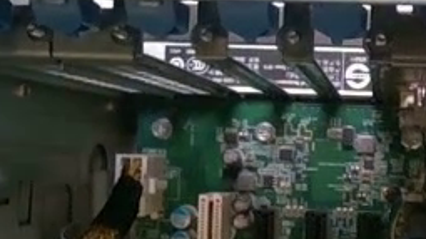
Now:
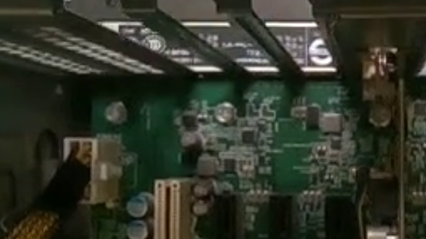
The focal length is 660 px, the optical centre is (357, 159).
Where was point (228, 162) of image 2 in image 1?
[266, 179]
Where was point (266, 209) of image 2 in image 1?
[301, 224]
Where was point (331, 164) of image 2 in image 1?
[364, 183]
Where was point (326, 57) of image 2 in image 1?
[361, 81]
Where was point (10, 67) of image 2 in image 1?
[71, 89]
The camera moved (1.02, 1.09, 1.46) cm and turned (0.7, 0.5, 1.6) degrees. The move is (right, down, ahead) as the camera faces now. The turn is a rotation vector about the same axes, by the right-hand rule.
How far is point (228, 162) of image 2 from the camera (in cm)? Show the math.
Match in image 1: (266, 179)
Lens distortion: small
Corrected for the turn = (266, 179) rotated by (-0.7, -0.5, -1.6) degrees = (261, 190)
Parallax in x = 261 - 228 = 33 px
Pixels from centre = 261 - 357 = -96 px
Depth = (focal length * move right - pixels from centre * move ahead) / parallax = (660 * 1.02 - (-96) * 1.46) / 33 = (673.2 - (-140.16)) / 33 = 813.36 / 33 = 24.6 cm
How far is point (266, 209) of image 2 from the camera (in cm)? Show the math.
Match in image 1: (301, 224)
Lens distortion: small
Corrected for the turn = (301, 224) rotated by (-0.7, -0.5, -1.6) degrees = (297, 234)
Parallax in x = 297 - 266 = 31 px
Pixels from centre = 297 - 357 = -60 px
Depth = (focal length * move right - pixels from centre * move ahead) / parallax = (660 * 1.02 - (-60) * 1.46) / 31 = (673.2 - (-87.6)) / 31 = 760.8 / 31 = 24.5 cm
